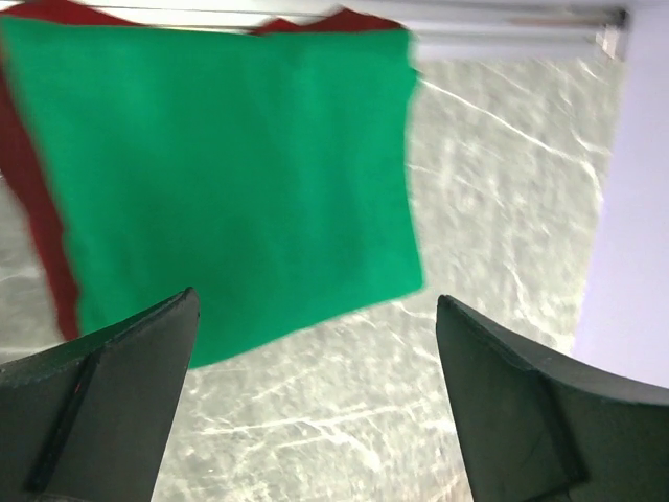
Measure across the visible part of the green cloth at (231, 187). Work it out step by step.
True size: about 25.1 cm
Opposite edges: (51, 193), (404, 182)
Size in pixels = sqrt((404 - 51)^2 + (193 - 182)^2) = 353 px
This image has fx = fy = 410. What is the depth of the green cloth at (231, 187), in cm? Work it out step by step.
Depth = focal length * true size / size in pixels = 410 * 25.1 / 353 = 29.2 cm
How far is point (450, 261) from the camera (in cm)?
46.5
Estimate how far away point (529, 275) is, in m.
0.550
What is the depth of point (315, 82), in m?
0.282
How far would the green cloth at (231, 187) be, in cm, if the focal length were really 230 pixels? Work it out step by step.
Depth = focal length * true size / size in pixels = 230 * 25.1 / 353 = 16.4 cm
